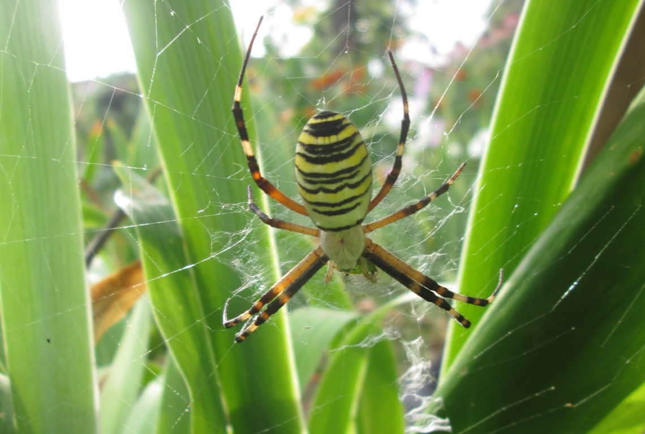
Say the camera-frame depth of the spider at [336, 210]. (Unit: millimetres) 58 millimetres
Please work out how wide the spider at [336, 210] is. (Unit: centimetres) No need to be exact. 3 centimetres
